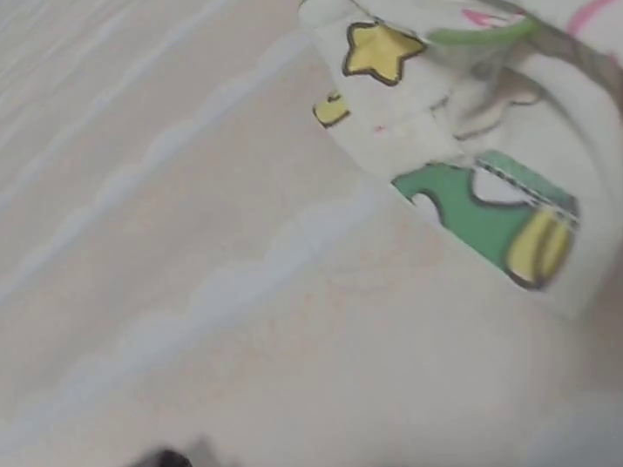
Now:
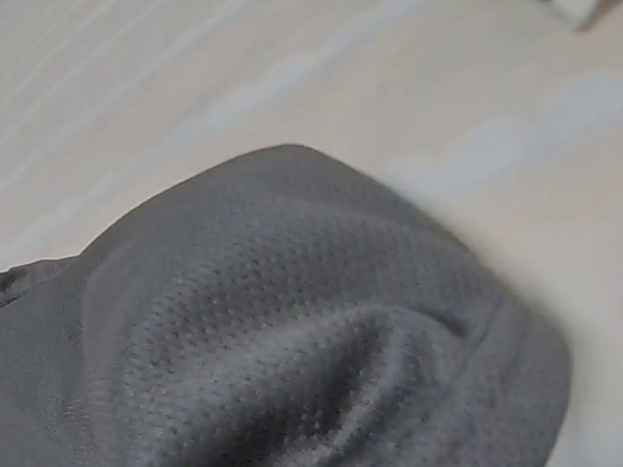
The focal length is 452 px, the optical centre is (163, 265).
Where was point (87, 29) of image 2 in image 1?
out of view
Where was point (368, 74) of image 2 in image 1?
[256, 370]
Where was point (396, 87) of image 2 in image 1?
[297, 399]
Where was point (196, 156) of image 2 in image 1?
[54, 455]
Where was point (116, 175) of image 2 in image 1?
out of view
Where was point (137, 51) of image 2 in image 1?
out of view
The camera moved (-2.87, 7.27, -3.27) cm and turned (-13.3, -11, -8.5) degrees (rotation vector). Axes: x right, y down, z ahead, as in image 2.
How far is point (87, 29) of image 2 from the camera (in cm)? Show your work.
Match in image 1: out of view, so can't triangulate
Depth ≈ 38.2 cm
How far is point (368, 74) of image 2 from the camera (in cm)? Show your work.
Match in image 1: (256, 370)
Lens distortion: too large to triangulate
Depth ≈ 14.4 cm
